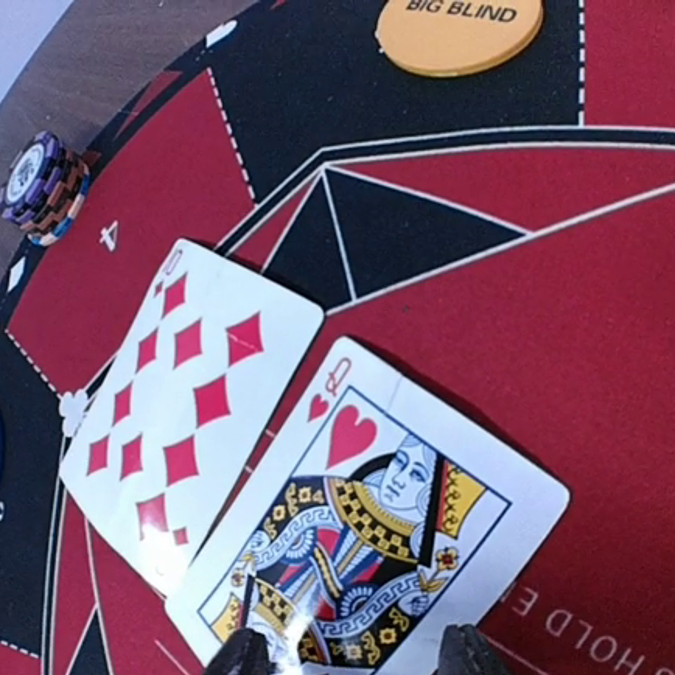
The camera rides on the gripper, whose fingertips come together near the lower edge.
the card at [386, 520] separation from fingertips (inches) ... 1.1
